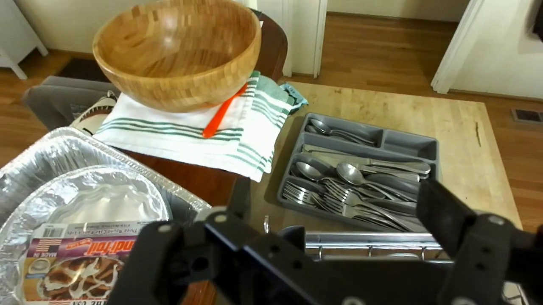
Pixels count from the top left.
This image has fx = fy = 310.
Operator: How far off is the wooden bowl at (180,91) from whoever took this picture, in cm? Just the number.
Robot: 45.6
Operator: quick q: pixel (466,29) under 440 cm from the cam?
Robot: yes
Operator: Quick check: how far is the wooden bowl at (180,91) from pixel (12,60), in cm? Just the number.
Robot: 255.6
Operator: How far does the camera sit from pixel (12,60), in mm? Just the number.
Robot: 2241
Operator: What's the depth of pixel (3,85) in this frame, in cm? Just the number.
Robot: 226.5
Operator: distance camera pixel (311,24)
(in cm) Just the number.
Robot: 193.9
